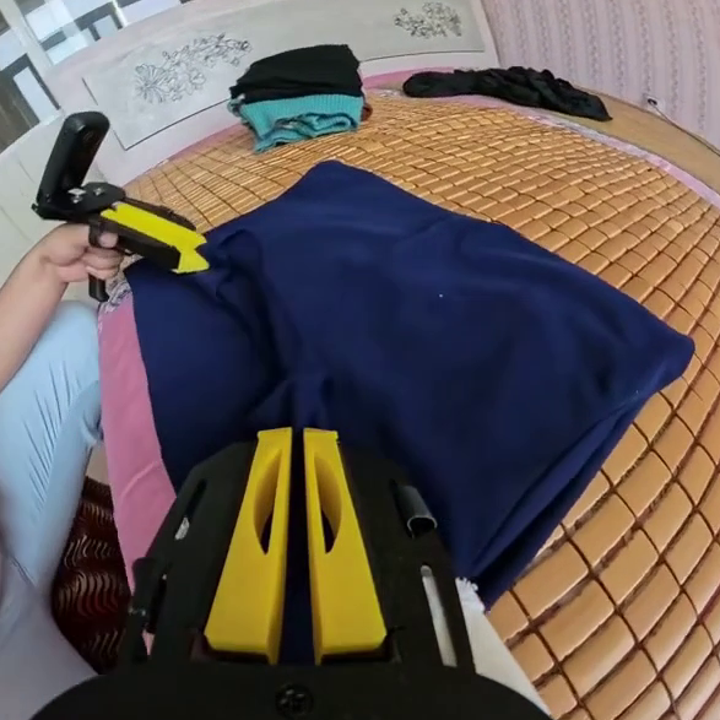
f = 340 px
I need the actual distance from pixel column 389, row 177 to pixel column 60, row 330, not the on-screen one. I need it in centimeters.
50.5 cm

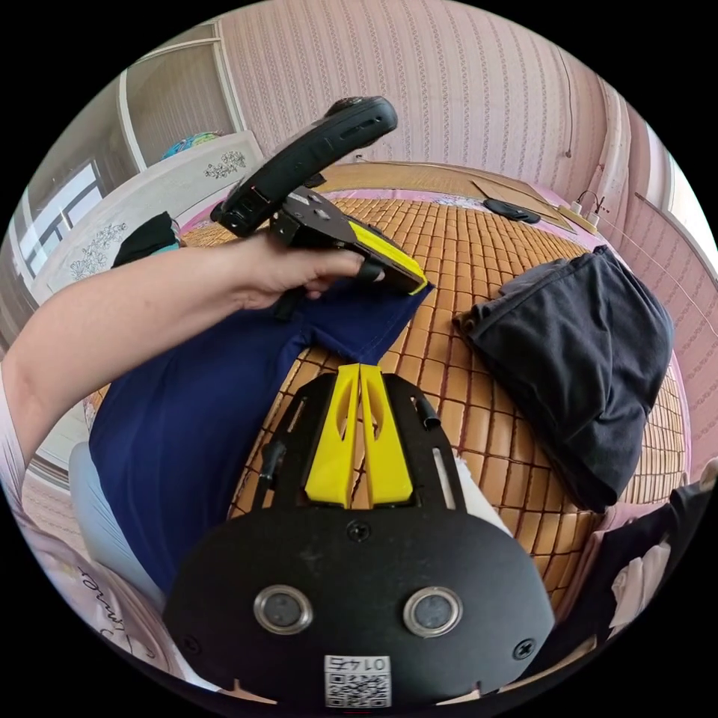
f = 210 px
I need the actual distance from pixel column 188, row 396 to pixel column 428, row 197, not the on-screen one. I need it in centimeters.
74.6 cm

